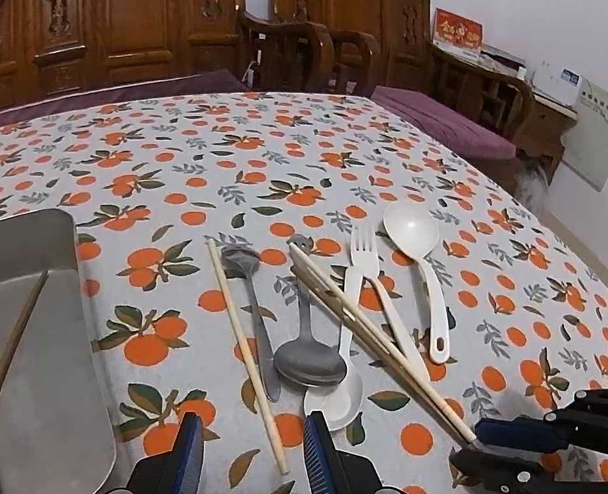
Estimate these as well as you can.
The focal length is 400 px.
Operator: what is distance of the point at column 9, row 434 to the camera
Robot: Roughly 6 inches
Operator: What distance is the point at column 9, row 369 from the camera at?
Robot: Roughly 7 inches
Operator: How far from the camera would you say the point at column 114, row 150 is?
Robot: Roughly 17 inches
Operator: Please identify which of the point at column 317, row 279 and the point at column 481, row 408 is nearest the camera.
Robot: The point at column 481, row 408
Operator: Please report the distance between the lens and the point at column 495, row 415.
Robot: Roughly 9 inches
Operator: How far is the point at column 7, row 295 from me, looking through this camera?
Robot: Roughly 9 inches
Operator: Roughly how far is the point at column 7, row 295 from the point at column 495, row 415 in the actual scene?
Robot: Roughly 14 inches
